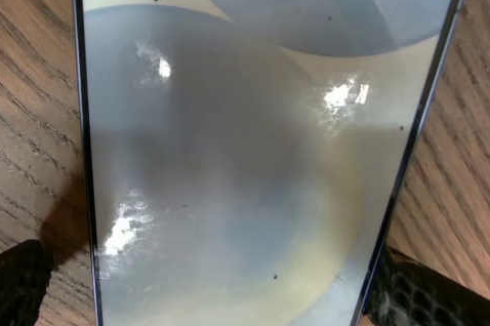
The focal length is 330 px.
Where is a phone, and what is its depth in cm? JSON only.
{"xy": [260, 59], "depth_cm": 7.4}
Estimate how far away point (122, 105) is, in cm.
8.0
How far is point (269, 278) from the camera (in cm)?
9.3
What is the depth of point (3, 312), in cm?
8.0
